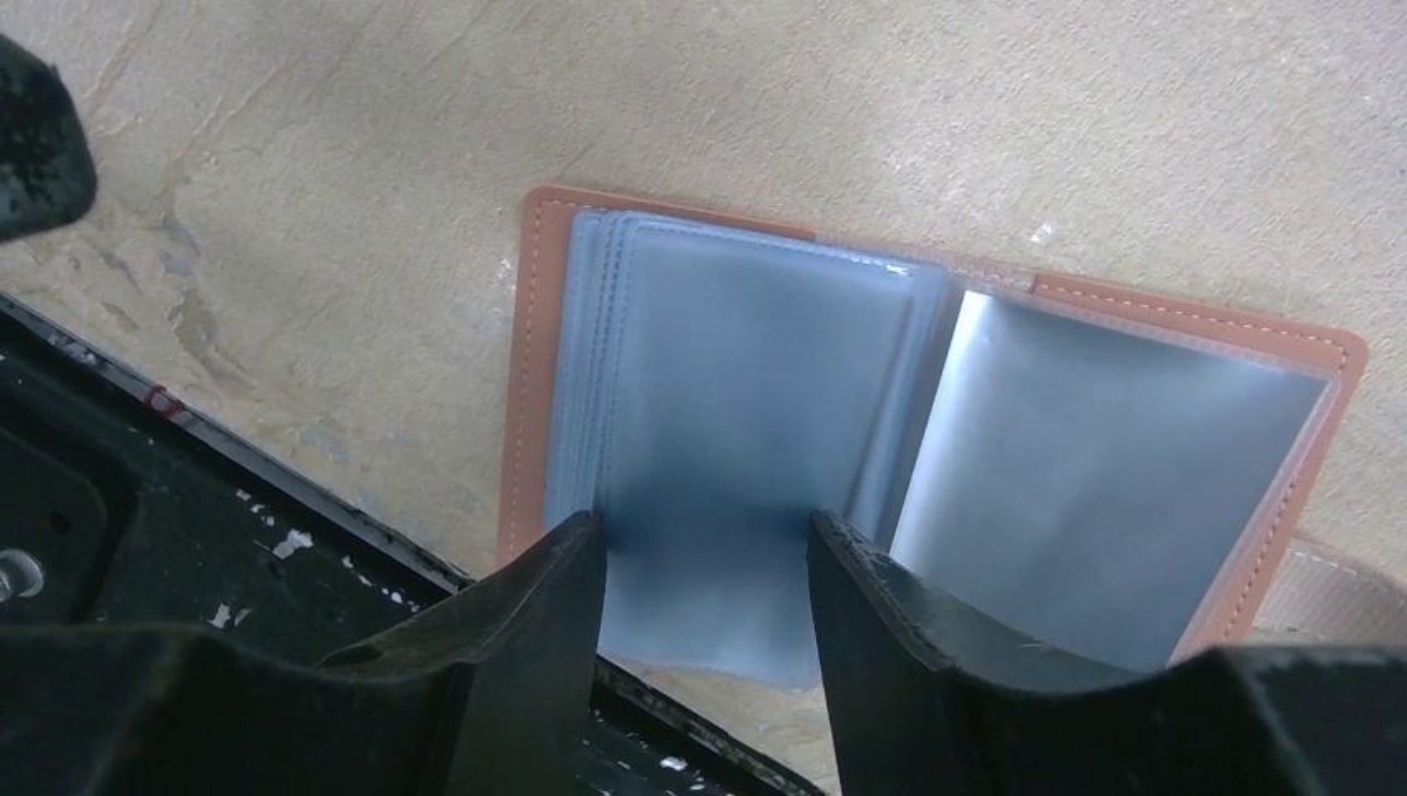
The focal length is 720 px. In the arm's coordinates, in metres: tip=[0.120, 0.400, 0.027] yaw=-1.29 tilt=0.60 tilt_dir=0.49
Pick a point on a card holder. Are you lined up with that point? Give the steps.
Card holder: pixel (1276, 344)
Where the gripper would land if lowered straight down: (710, 528)
Gap right in the image ≈ 0.111 m
Gap up in the image ≈ 0.040 m
Image right, in the arm's axes = (cos(yaw), sin(yaw)) = (cos(-1.29), sin(-1.29)) = (0.277, -0.961)
Image up, in the arm's axes = (-sin(yaw), cos(yaw)) = (0.961, 0.277)
Move = gap right × image right + gap up × image up = 0.111 × (0.277, -0.961) + 0.040 × (0.961, 0.277) = (0.069, -0.096) m
Target = tip + move = (0.120, 0.400) + (0.069, -0.096) = (0.189, 0.304) m
Length of the move = √(0.069² + (-0.096)²) = 0.118 m
Lined up (within 0.02 m)? 0.118 ≥ 0.02, so no
